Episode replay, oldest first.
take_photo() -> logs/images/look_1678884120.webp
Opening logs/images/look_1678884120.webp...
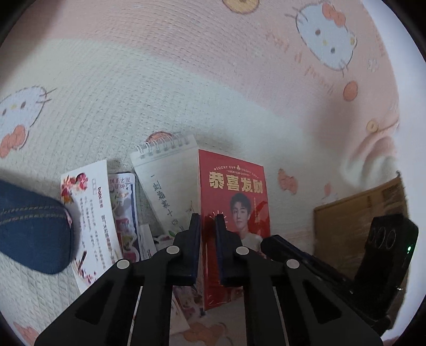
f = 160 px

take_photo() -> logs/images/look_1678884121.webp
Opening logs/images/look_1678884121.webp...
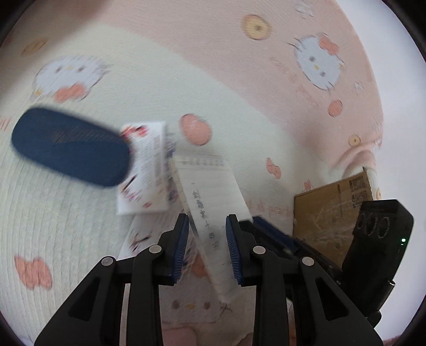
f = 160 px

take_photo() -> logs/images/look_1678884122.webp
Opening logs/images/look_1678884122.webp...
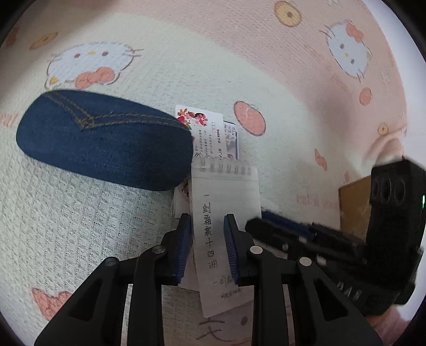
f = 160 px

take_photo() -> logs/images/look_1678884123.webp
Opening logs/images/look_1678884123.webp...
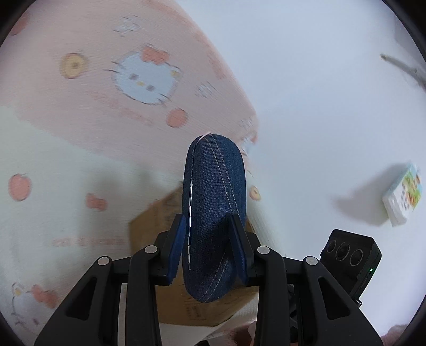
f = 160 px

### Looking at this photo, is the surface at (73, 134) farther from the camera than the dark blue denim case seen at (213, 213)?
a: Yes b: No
a

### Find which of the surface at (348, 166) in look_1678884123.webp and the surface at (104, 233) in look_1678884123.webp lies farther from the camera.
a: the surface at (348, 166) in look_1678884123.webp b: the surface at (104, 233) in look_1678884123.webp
a

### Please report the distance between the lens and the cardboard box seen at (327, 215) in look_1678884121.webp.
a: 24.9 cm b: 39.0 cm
a

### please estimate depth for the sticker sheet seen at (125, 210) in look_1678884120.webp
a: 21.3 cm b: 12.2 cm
b

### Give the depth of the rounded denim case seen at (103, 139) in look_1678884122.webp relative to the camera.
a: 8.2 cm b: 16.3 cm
a

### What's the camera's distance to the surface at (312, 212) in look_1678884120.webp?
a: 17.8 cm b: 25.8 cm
b

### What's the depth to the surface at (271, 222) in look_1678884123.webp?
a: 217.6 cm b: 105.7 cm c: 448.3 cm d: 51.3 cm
d

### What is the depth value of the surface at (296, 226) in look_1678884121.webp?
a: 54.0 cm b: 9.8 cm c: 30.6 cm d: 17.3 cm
c

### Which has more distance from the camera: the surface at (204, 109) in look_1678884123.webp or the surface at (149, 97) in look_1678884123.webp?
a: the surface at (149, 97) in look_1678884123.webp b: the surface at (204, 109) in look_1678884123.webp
b

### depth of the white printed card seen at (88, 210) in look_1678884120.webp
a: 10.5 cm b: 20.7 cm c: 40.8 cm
a

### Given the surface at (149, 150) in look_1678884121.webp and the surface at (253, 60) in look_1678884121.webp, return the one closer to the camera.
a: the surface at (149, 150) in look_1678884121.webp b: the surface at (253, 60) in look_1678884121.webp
a

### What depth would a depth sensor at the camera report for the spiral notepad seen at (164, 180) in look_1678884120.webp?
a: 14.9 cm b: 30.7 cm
a

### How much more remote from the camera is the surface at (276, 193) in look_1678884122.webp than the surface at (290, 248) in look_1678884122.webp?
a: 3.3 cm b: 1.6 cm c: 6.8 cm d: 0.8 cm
c

